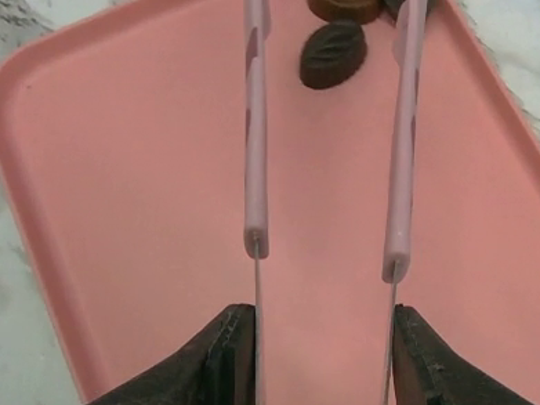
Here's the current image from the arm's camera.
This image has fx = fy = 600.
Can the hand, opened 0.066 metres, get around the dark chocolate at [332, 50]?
yes
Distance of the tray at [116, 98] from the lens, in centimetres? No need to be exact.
About 28 centimetres from the camera.
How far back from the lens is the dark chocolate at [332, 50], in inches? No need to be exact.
Somewhere near 11 inches.
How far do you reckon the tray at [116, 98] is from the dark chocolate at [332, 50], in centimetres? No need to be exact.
Best guess: 10 centimetres.
